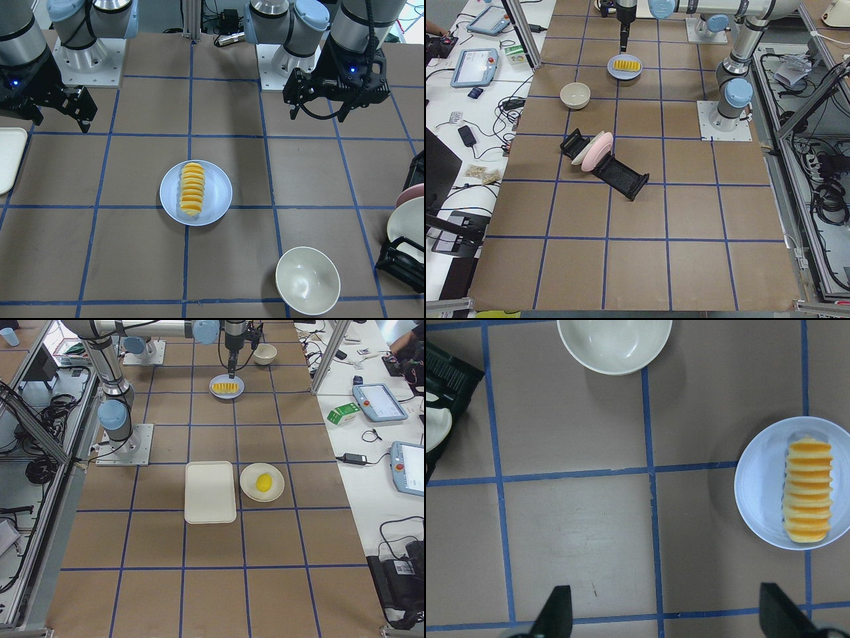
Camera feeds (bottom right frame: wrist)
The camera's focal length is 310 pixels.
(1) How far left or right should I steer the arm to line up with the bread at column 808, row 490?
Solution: Close to 226 mm to the right.
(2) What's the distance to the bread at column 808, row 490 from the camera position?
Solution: I'd say 437 mm.
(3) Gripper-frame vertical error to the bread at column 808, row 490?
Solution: It's 11 mm up.
